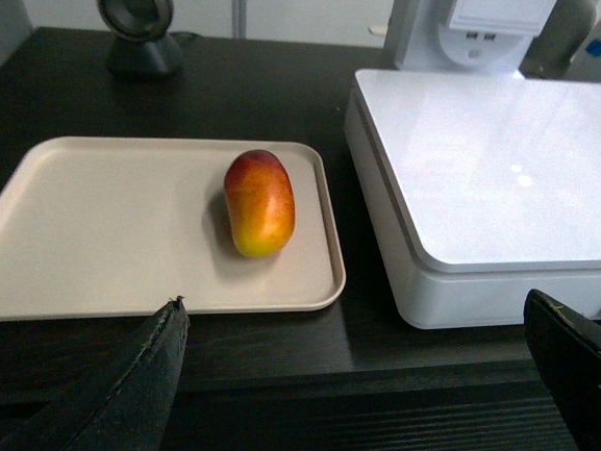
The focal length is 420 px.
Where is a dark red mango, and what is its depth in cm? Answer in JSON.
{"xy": [258, 202], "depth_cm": 34.8}
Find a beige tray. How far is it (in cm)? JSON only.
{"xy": [97, 221], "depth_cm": 38.1}
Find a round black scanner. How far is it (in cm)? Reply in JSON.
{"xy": [139, 19], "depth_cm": 54.4}
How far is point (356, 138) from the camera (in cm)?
44.5
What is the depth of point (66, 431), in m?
0.063
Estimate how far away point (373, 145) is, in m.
0.390
